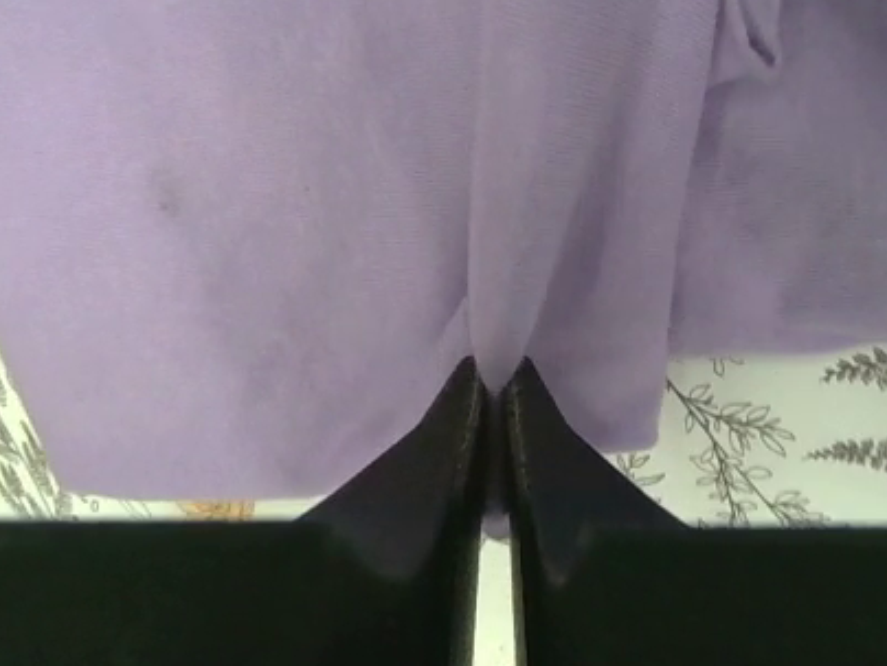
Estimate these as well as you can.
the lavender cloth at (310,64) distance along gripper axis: 46 millimeters
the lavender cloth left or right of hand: Left
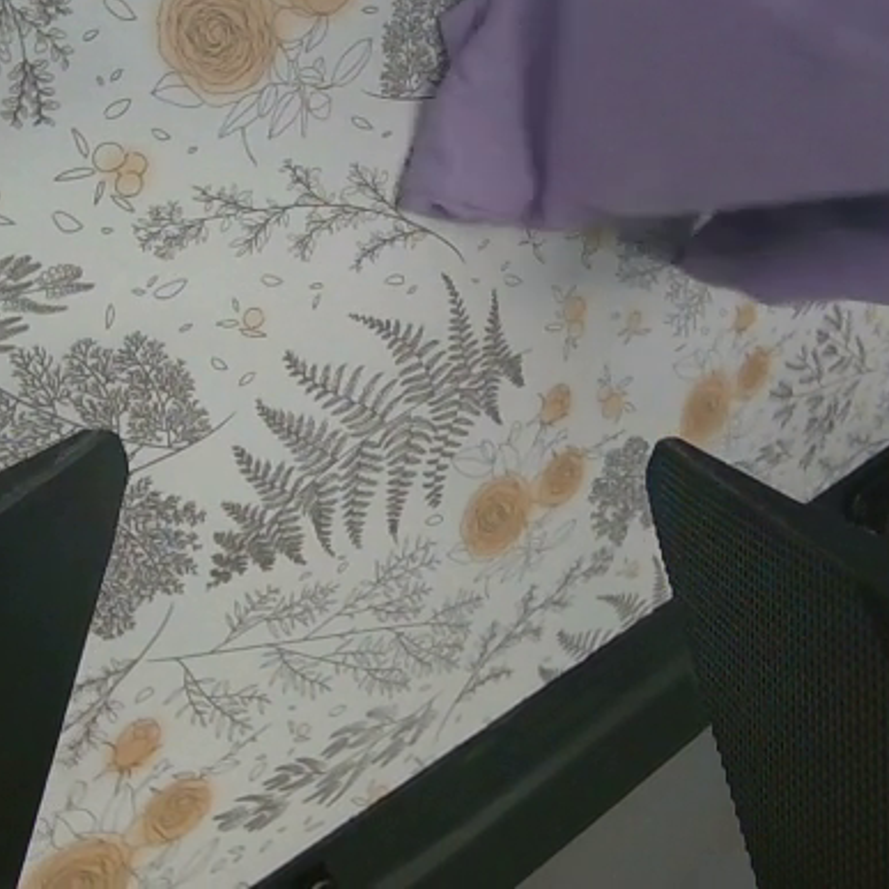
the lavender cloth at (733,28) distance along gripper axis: 158 millimeters
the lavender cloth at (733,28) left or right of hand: Right
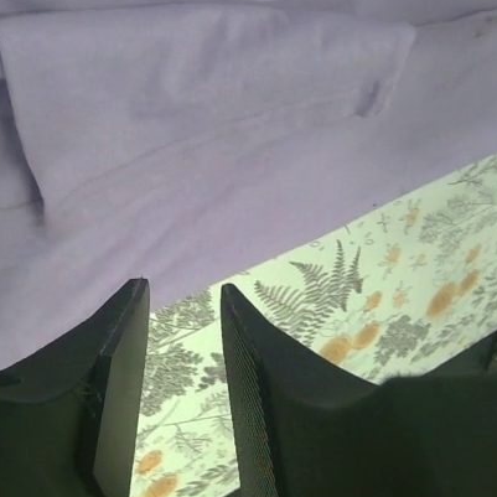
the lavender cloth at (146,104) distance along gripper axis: 90 millimeters
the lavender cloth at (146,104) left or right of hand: Left
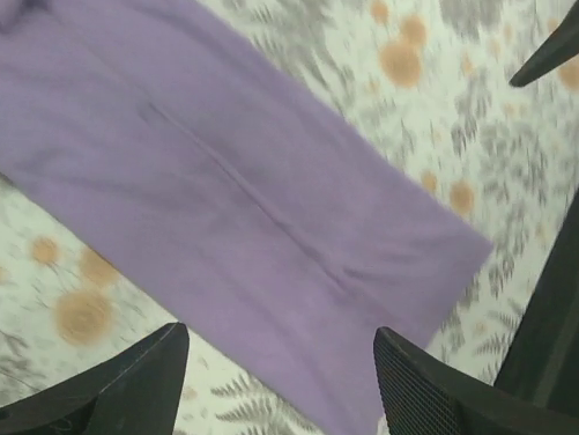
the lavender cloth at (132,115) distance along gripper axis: 246 millimeters
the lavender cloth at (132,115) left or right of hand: Left
